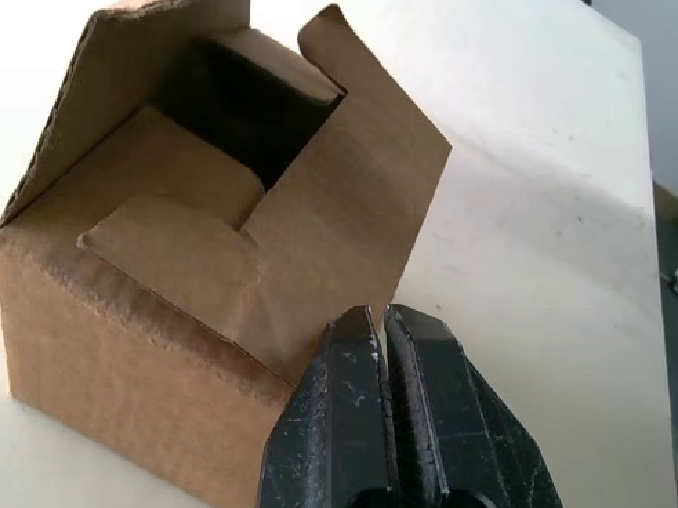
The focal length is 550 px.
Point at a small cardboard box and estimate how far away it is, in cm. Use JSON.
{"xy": [225, 191], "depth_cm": 10.4}
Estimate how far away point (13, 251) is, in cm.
8.3
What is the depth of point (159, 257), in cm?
8.7
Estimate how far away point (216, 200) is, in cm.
10.2
